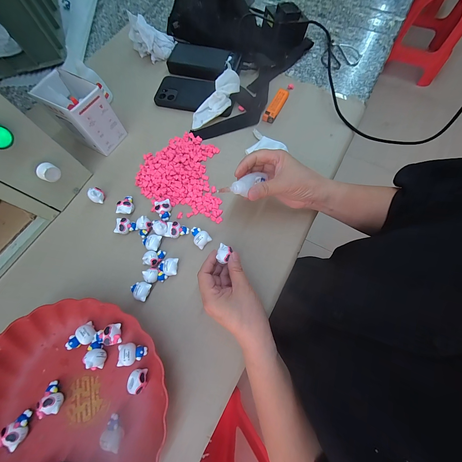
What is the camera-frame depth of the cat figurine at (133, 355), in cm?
27.9
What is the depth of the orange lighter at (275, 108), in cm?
41.6
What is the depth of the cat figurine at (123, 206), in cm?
35.6
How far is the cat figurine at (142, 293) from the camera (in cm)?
30.7
